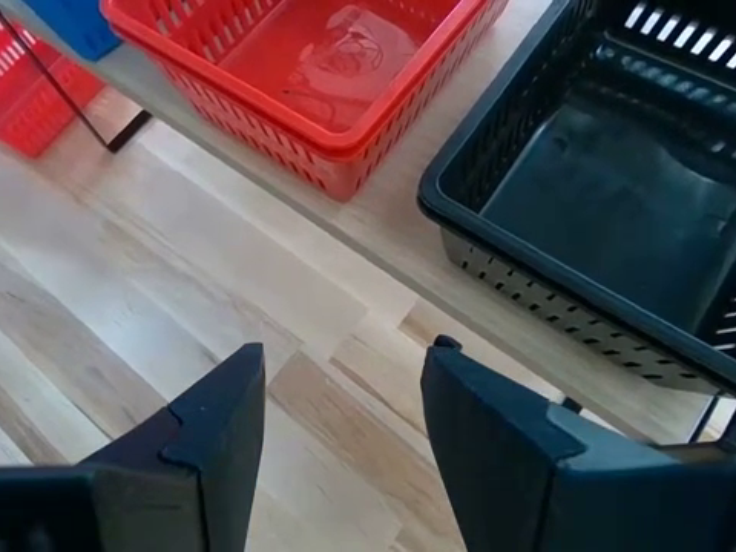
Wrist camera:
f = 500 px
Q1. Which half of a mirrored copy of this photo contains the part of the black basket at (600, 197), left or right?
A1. Left.

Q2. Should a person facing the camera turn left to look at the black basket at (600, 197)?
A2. Yes.

